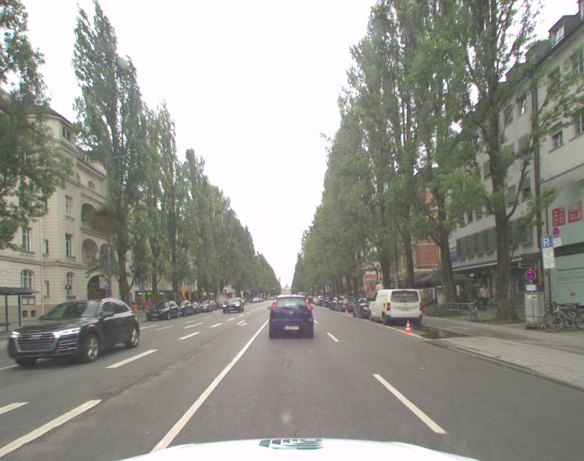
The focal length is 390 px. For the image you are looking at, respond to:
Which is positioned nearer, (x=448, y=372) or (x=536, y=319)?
(x=448, y=372)

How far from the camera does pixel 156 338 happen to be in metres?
15.0

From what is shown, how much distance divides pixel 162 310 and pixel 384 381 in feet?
93.2

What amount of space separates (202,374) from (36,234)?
1455 inches

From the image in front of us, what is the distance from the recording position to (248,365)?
8.31 m

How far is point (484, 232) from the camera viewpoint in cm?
3380

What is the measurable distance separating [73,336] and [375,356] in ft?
24.8

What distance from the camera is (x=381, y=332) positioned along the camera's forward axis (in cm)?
1554

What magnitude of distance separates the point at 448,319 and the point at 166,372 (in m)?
17.7

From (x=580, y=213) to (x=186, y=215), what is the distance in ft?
148

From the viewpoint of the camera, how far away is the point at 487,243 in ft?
110

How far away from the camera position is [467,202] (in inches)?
692

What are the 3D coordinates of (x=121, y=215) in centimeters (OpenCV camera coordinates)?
(-1691, -130, 3857)

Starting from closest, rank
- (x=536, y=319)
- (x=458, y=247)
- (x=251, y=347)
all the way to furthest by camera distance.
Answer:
(x=251, y=347)
(x=536, y=319)
(x=458, y=247)

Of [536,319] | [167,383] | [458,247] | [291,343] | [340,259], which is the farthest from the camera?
[340,259]

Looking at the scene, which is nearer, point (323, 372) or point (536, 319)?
point (323, 372)

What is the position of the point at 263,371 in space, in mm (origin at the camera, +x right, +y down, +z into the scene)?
(-575, 2794, 7388)

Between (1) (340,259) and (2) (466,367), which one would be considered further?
(1) (340,259)

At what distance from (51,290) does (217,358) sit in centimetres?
3460

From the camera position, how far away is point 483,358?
28.5ft

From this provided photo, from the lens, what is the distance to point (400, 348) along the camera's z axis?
1062cm

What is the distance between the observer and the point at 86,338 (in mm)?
9454

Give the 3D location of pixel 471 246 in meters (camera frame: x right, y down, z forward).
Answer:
(16.41, 1.56, 35.92)
